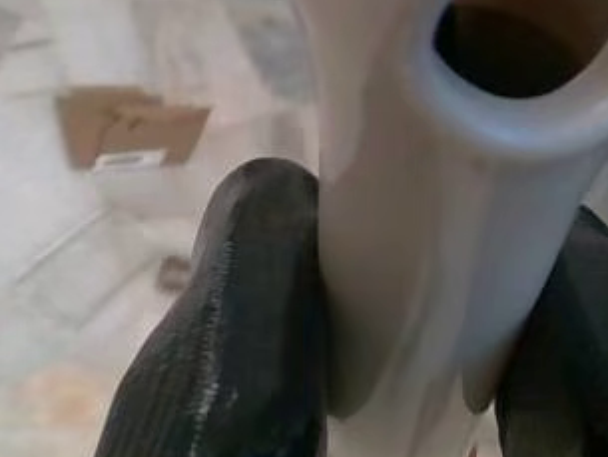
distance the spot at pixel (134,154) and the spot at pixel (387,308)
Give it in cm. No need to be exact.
102 cm.
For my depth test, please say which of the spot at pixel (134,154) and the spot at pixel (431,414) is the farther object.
The spot at pixel (134,154).
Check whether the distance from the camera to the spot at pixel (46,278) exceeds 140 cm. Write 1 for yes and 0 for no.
0
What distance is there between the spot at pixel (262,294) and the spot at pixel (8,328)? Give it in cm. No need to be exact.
88 cm.
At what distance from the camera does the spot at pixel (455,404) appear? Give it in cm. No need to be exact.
8 cm.
